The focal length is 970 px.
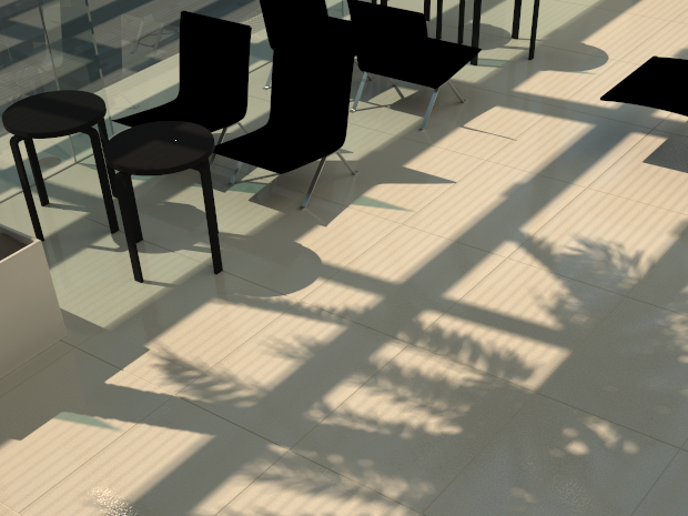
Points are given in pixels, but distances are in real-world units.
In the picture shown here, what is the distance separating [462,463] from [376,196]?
113 inches

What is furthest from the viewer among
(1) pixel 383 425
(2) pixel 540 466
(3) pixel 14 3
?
(3) pixel 14 3

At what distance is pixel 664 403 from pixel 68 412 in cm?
324

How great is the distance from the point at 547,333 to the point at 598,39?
4745mm

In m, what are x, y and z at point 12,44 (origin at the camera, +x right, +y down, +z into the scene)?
(-2.30, -1.43, 7.24)

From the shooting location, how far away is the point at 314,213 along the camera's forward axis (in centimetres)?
711

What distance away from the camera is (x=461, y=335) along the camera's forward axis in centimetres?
578

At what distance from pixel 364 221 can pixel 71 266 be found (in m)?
2.02

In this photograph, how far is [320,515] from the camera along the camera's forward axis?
4530 mm

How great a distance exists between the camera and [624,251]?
6.52m

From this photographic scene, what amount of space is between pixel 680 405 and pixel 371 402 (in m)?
1.65

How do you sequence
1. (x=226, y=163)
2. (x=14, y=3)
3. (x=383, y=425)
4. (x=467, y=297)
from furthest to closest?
(x=226, y=163), (x=14, y=3), (x=467, y=297), (x=383, y=425)

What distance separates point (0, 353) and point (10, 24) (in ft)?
8.83

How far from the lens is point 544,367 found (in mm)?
5486

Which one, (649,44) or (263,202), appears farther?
(649,44)

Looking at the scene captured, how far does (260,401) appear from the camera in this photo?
5308 millimetres

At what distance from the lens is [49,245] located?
686cm

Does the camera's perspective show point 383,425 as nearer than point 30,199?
Yes

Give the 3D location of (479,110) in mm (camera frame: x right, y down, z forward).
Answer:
(1105, -1157, 8483)

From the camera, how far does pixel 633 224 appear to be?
681 centimetres

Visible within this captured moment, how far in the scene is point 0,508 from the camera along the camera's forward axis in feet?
15.2

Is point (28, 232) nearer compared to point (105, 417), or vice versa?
point (105, 417)

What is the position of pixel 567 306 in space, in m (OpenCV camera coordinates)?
(1.35, 0.30, 6.00)
